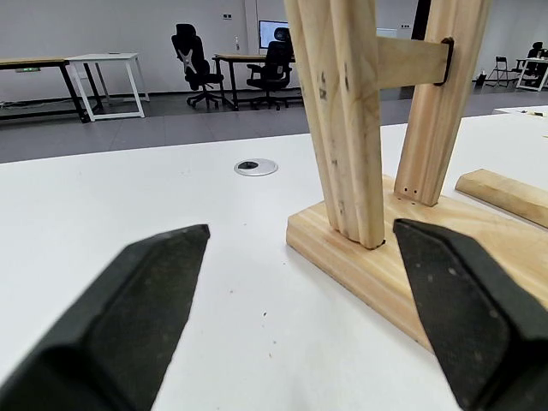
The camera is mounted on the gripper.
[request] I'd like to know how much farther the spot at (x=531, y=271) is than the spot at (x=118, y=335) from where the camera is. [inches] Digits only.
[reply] 4.7
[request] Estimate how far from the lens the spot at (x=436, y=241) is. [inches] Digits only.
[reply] 2.8
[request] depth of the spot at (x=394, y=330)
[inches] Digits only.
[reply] 6.3
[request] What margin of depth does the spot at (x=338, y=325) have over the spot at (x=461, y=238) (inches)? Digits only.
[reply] 3.7
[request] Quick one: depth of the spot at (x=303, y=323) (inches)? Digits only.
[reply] 6.5
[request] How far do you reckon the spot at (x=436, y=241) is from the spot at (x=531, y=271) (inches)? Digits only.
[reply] 6.3
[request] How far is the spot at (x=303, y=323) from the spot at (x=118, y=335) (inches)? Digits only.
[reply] 5.1
